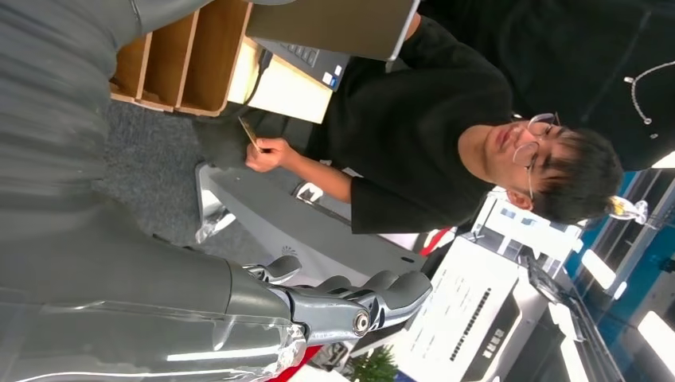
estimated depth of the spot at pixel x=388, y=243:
1271 millimetres
